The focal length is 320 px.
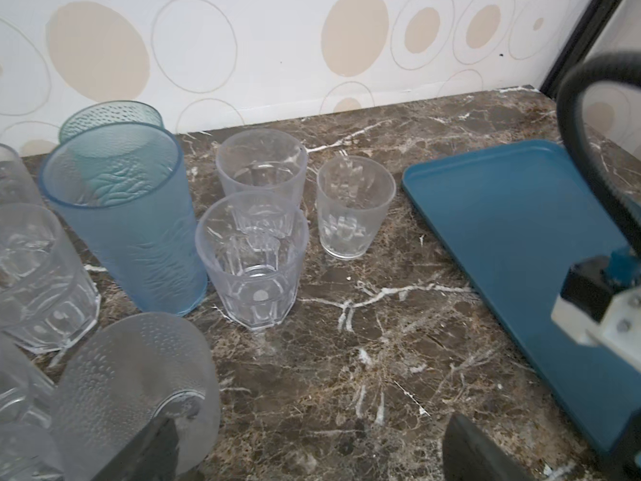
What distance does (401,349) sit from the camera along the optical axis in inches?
11.33

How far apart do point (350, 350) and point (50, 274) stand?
0.775 feet

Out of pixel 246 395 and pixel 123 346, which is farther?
pixel 246 395

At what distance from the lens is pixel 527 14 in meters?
0.554

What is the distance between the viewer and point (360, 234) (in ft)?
1.015

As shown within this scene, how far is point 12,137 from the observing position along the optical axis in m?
0.402

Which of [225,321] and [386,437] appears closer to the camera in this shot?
[386,437]

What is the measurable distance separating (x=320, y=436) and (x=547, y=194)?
1.308 feet

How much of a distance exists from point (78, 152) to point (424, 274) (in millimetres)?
314

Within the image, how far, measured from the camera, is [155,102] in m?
0.440

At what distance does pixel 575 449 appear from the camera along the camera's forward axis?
24.9 cm

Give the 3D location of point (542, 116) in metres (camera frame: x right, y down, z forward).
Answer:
(0.373, -0.195, 0.569)

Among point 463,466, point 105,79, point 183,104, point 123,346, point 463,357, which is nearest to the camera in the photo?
point 463,466

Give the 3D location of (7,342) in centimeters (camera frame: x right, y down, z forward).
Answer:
(-19.4, 6.0, 19.0)

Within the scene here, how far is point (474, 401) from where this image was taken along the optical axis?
10.42 inches

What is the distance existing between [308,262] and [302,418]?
0.463 feet

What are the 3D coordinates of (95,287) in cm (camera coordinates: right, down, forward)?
(-21.8, 4.3, 30.2)

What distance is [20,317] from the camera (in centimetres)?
21.8

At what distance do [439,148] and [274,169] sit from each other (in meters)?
0.271

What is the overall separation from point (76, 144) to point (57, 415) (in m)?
0.159

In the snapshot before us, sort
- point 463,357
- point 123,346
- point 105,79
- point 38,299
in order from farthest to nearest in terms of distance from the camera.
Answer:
point 105,79 > point 463,357 > point 38,299 > point 123,346

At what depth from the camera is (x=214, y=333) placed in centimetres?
28.4

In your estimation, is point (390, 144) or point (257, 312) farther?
point (390, 144)
